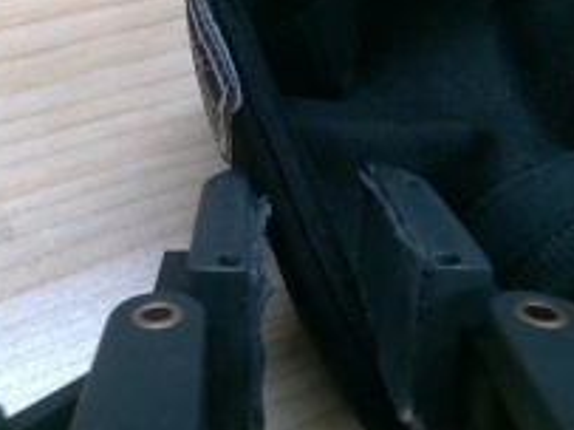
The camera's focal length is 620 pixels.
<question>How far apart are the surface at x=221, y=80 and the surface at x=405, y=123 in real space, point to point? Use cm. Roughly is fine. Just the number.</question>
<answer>6</answer>
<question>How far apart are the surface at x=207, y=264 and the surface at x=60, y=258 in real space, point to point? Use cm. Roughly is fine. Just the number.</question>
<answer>7</answer>
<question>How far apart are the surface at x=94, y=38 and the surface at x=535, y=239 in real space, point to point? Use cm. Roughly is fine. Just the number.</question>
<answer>12</answer>
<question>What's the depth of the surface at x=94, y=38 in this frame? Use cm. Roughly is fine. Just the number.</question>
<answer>16</answer>
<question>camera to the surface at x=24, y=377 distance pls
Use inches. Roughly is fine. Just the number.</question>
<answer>5</answer>
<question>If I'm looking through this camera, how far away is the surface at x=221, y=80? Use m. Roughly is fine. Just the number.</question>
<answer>0.10</answer>
